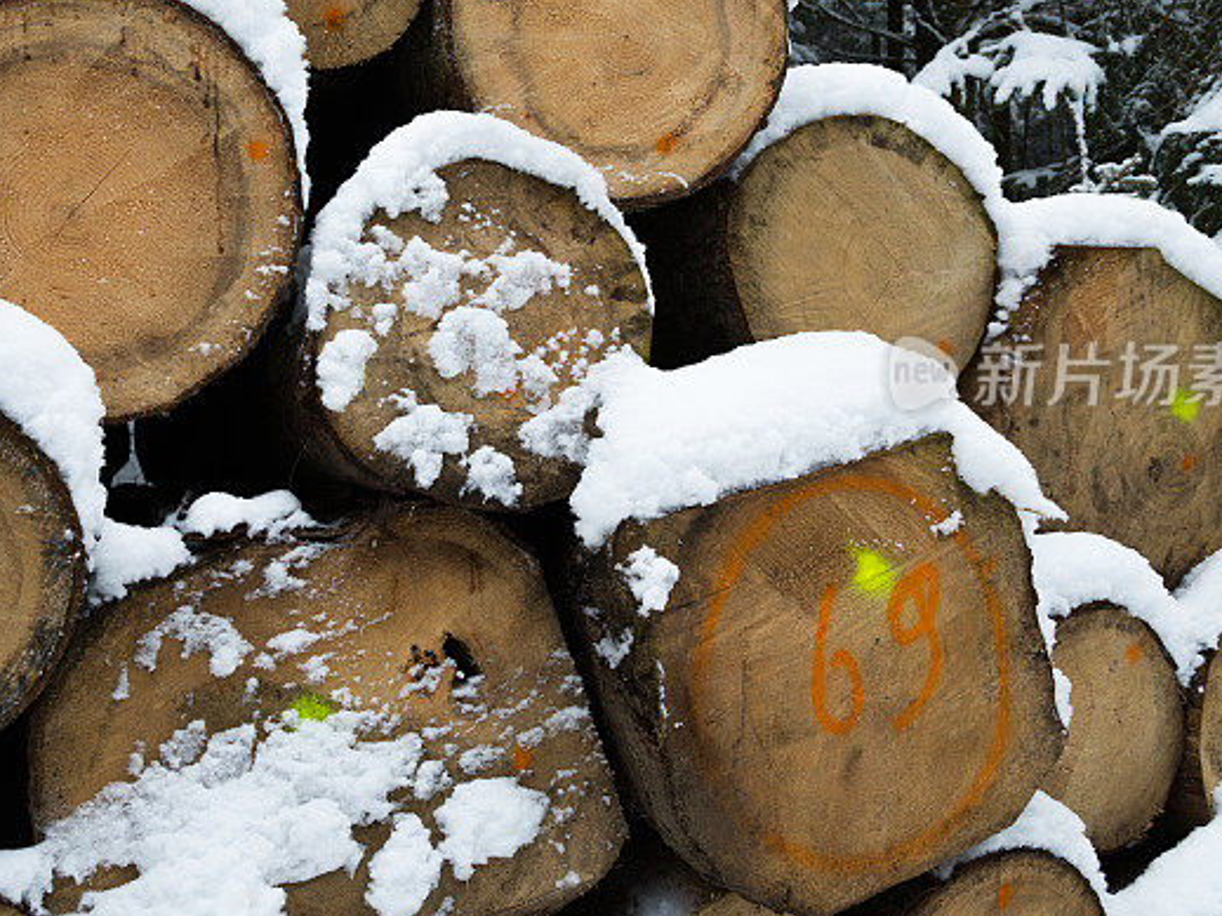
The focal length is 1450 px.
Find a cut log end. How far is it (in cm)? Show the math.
Pixel: (829, 679)
Endpoints: (646, 801), (1027, 552)
Size in the image = sqrt((1027 - 646)^2 + (801 - 552)^2) = 455 px
Actual size ≈ 41.0 cm
Depth = focal length * actual size / size in the image = 1450 * 41.0 / 455 = 130.7 cm
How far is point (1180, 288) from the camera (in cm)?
180.4
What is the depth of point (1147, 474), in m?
1.843
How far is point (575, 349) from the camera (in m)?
1.334
